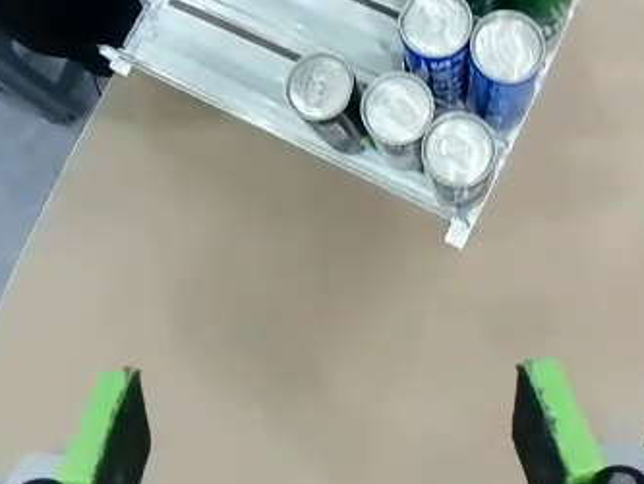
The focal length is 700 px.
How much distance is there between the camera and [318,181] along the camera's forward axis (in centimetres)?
61.1

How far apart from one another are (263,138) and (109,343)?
0.24 m

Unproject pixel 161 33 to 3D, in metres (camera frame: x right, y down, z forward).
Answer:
(-0.158, -0.201, 0.645)

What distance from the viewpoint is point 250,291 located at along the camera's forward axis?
61.4 cm

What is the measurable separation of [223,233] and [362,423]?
0.683ft

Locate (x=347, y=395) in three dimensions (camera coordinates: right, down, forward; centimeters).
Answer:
(2.1, 13.4, 59.3)

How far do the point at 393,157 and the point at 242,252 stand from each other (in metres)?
0.17

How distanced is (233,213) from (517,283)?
0.26m

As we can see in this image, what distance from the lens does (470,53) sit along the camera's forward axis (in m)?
0.45

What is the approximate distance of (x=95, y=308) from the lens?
2.098 ft

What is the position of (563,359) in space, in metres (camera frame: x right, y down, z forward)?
(0.204, 0.103, 0.563)

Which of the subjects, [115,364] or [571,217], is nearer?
[571,217]

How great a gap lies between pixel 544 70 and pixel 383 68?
143mm

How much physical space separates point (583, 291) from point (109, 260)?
43.0cm

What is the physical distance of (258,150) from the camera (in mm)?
622

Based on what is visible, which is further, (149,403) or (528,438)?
(149,403)

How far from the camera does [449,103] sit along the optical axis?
564mm

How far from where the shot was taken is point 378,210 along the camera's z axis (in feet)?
1.97

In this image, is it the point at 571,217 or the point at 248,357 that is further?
the point at 248,357

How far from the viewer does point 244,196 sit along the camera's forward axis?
2.040ft

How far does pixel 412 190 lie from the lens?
582mm

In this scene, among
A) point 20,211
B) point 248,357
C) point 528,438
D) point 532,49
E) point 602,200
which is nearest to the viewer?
point 528,438

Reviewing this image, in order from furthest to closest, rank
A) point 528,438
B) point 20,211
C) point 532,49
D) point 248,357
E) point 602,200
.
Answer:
point 20,211, point 248,357, point 602,200, point 532,49, point 528,438
